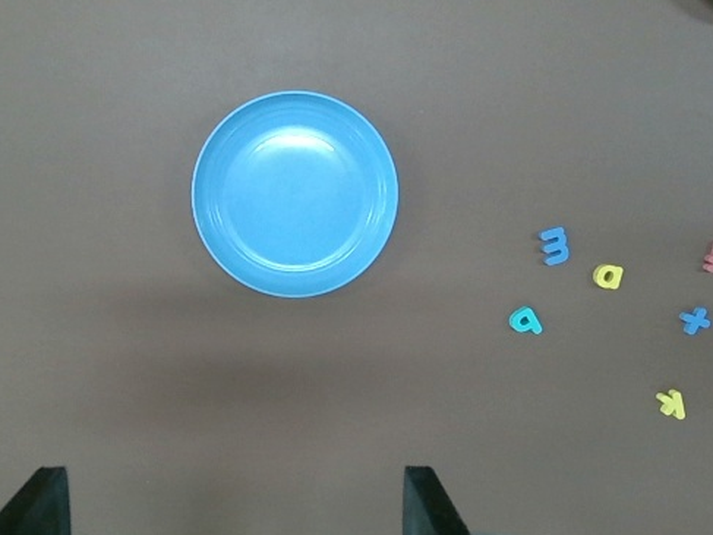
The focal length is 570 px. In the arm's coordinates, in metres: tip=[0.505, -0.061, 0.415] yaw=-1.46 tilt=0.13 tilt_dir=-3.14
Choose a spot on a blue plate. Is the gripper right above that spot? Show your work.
Blue plate: pixel (295, 195)
Spot straight below the gripper: (269, 236)
Gap right in the picture ≈ 0.027 m
Gap up in the picture ≈ 0.039 m
Picture right, in the arm's axes = (cos(yaw), sin(yaw)) = (cos(-1.46), sin(-1.46)) = (0.111, -0.994)
Picture up, in the arm's axes = (-sin(yaw), cos(yaw)) = (0.994, 0.111)
Move = gap right · picture right + gap up · picture up = 0.027 · (0.111, -0.994) + 0.039 · (0.994, 0.111) = (0.042, -0.023) m
New position = tip + move = (0.505, -0.061) + (0.042, -0.023) = (0.547, -0.084) m
Distance to move = √(0.042² + (-0.023)²) = 0.048 m
Lined up (within 0.02 m)? 0.048 ≥ 0.02, so no
